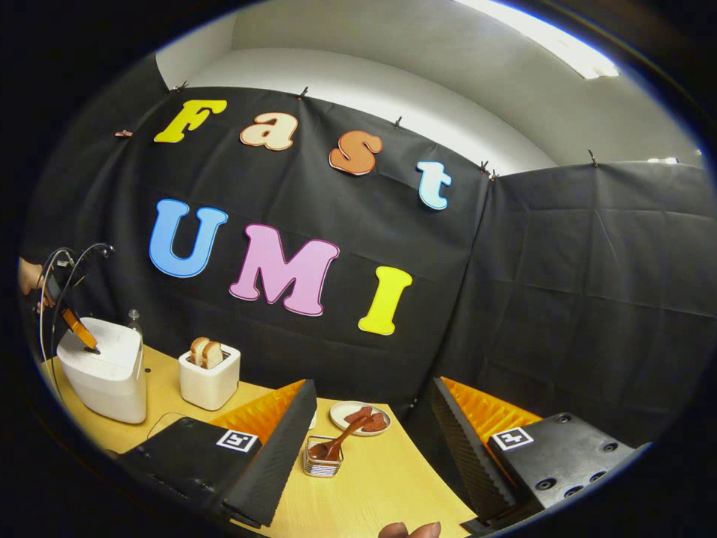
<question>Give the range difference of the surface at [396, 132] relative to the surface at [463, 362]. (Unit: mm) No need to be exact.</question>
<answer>Along the optical axis, the surface at [396, 132] is offset behind the surface at [463, 362] by 163 mm.</answer>
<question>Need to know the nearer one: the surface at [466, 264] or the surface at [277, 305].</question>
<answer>Of the surface at [466, 264] and the surface at [277, 305], the shallower in depth is the surface at [277, 305].</answer>
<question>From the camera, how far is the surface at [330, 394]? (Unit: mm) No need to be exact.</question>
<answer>The distance between the lens and the surface at [330, 394] is 864 mm.</answer>
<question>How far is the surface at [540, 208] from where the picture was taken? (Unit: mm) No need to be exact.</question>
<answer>The surface at [540, 208] lies at roughly 811 mm from the camera.</answer>
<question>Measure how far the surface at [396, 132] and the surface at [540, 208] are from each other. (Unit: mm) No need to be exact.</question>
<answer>The distance from the surface at [396, 132] to the surface at [540, 208] is 809 mm.</answer>
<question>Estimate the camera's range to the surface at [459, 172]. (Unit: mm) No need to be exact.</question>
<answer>The estimated depth of the surface at [459, 172] from the camera is 1109 mm.</answer>
